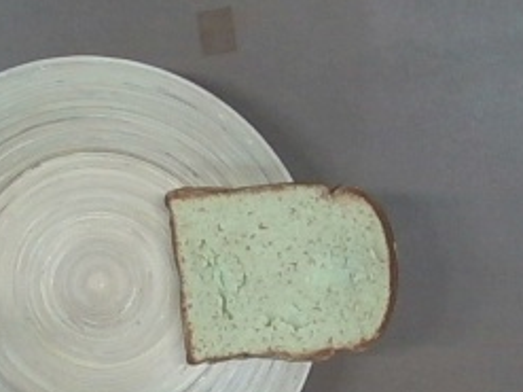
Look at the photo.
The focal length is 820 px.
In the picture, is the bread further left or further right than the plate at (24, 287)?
Right
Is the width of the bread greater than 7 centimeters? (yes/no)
Yes
